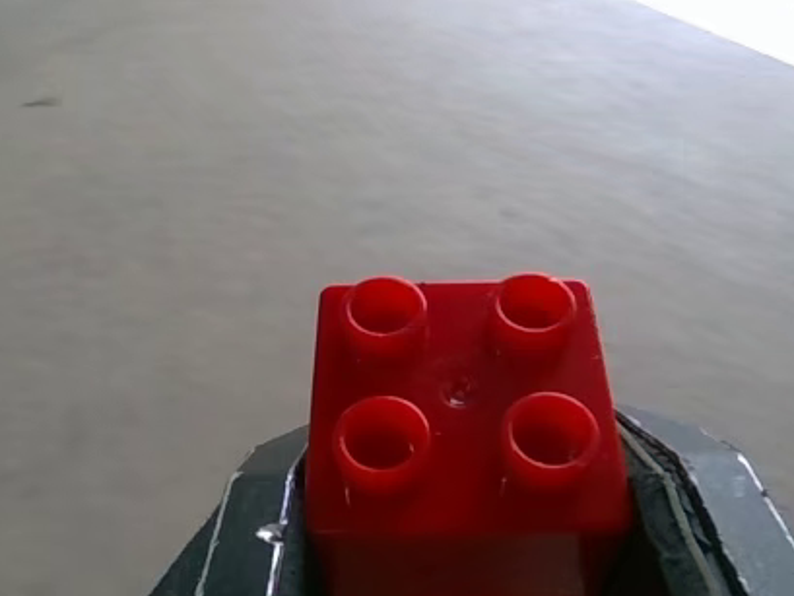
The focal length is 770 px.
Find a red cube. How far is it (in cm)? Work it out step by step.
Position in the image: (461, 459)
Edge pixels: (308, 465), (622, 457)
Size in the image = √((622 − 308)² + (465 − 457)²) = 314 px
Actual size ≈ 3.0 cm
Distance from the camera = focal length × actual size ÷ size in the image = 770 × 3.0 ÷ 314 = 7.4 cm
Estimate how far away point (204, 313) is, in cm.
15.1
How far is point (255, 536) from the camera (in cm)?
6.7
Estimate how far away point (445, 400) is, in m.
0.079
